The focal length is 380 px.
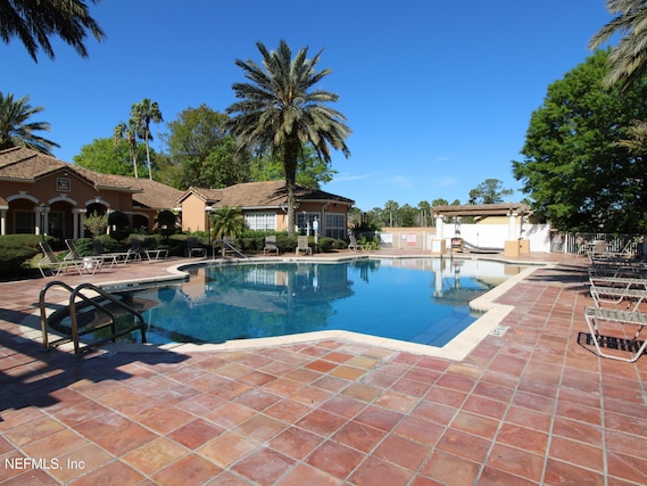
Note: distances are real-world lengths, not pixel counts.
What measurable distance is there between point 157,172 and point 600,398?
180 feet

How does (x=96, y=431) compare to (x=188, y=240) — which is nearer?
(x=96, y=431)

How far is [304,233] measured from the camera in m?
26.9

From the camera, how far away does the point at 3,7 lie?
11.7 m

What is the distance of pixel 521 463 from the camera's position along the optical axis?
2.79 m

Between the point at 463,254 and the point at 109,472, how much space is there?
2463cm

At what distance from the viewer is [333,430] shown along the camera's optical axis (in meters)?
3.24

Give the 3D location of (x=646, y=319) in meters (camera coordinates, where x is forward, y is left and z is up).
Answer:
(4.73, -3.98, -0.94)

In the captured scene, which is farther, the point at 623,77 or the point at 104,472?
the point at 623,77

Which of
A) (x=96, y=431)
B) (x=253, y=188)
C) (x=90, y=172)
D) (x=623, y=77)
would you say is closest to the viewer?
(x=96, y=431)

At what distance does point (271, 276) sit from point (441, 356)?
11.4m

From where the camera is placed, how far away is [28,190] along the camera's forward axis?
810 inches

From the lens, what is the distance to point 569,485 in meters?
2.57

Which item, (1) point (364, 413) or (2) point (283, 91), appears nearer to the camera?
(1) point (364, 413)

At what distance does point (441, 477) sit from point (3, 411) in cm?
390

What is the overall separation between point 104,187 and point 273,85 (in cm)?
1199

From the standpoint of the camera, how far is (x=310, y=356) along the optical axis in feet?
16.7

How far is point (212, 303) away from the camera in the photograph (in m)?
10.3

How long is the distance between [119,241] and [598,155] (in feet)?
87.0

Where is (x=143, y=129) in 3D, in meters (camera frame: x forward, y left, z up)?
(43.99, 20.69, 13.10)

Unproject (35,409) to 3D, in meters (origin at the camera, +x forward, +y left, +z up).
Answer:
(3.60, 2.71, -1.56)

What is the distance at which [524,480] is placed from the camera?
261 centimetres

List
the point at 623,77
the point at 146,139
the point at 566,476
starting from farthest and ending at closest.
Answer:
1. the point at 146,139
2. the point at 623,77
3. the point at 566,476
